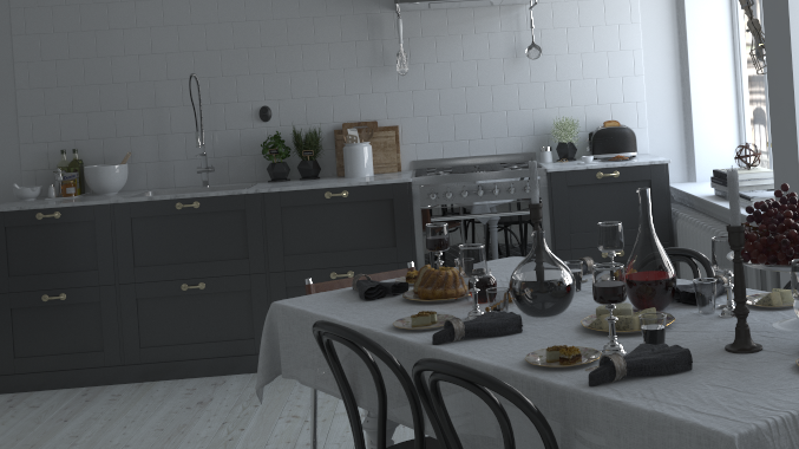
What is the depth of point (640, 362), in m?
2.315
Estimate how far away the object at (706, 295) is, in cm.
292.2
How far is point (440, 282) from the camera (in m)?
3.354
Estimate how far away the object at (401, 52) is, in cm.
650.1
